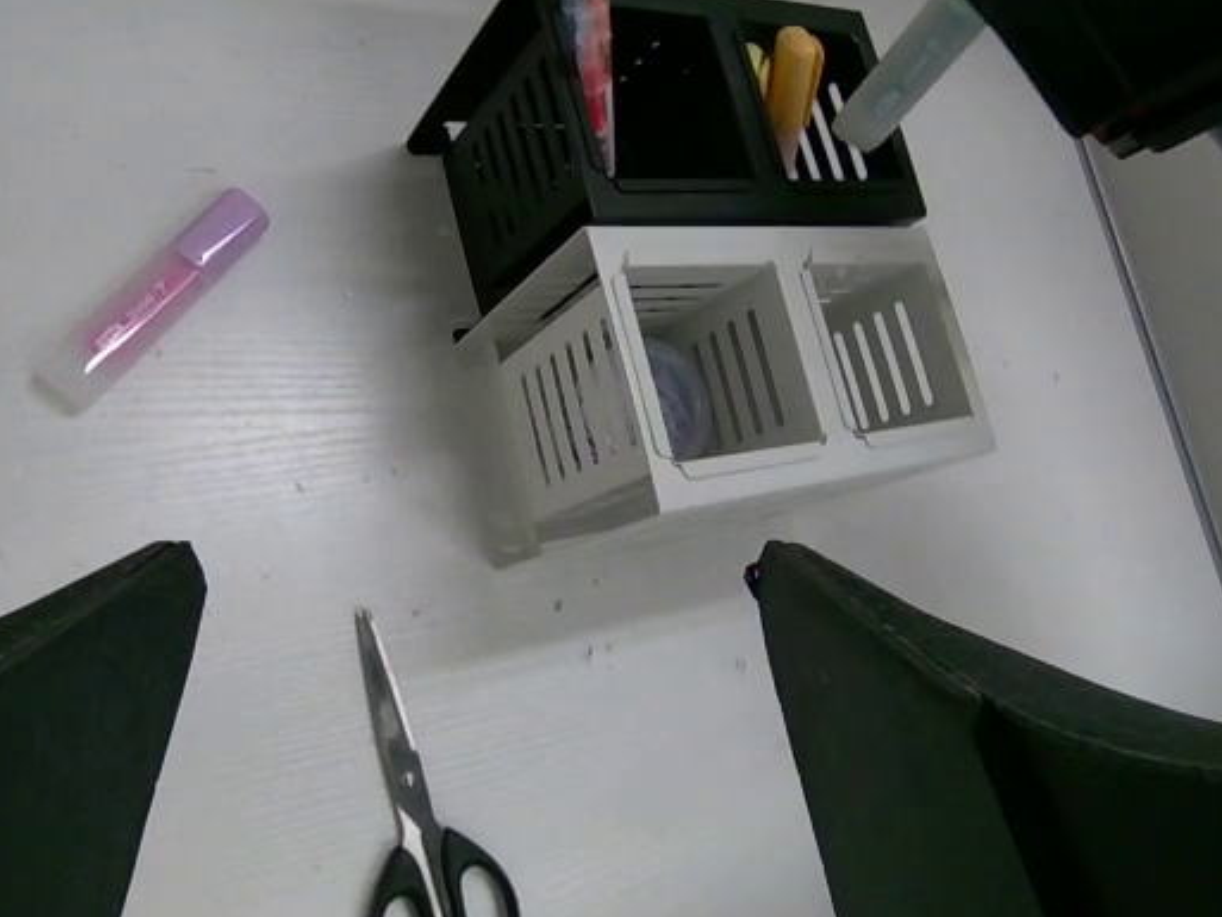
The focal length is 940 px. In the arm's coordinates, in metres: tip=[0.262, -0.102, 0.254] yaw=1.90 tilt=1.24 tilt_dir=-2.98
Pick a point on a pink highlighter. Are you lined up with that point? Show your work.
Pink highlighter: pixel (113, 339)
Where the gripper would land, going straight down: (223, 680)
Gap right in the image ≈ -0.055 m
Gap up in the image ≈ 0.129 m
Image right, in the arm's axes = (cos(yaw), sin(yaw)) = (cos(1.90), sin(1.90)) = (-0.323, 0.946)
Image up, in the arm's axes = (-sin(yaw), cos(yaw)) = (-0.946, -0.323)
Move = gap right * image right + gap up * image up = -0.055 * (-0.323, 0.946) + 0.129 * (-0.946, -0.323) = (-0.104, -0.094) m
Goal = tip + move = (0.262, -0.102) + (-0.104, -0.094) = (0.158, -0.196) m
Distance to move = sqrt((-0.104)^2 + (-0.094)^2) = 0.140 m
Lined up (within 0.02 m)? 0.140 >= 0.02, so no
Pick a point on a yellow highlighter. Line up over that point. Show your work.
Yellow highlighter: pixel (796, 58)
Where the gripper would land, going straight down: (223, 680)
Gap right in the image ≈ 0.195 m
Gap up in the image ≈ 0.257 m
Image right, in the arm's axes = (cos(yaw), sin(yaw)) = (cos(1.90), sin(1.90)) = (-0.323, 0.946)
Image up, in the arm's axes = (-sin(yaw), cos(yaw)) = (-0.946, -0.323)
Move = gap right * image right + gap up * image up = 0.195 * (-0.323, 0.946) + 0.257 * (-0.946, -0.323) = (-0.306, 0.101) m
Goal = tip + move = (0.262, -0.102) + (-0.306, 0.101) = (-0.044, -0.001) m
Distance to move = sqrt((-0.306)^2 + 0.101^2) = 0.322 m
Lined up already (within 0.02 m)? 0.322 >= 0.02, so no
